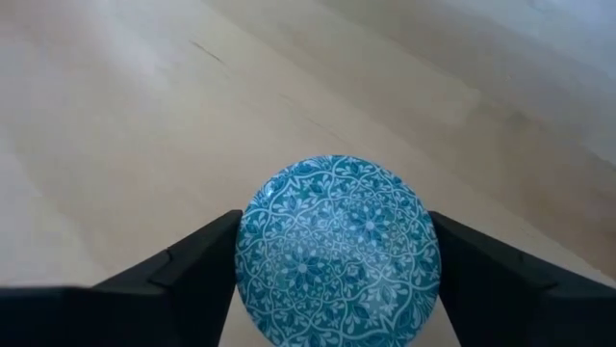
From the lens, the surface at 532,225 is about 13.4 cm away.
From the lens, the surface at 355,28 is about 19.0 cm away.
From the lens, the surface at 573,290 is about 5.8 cm away.
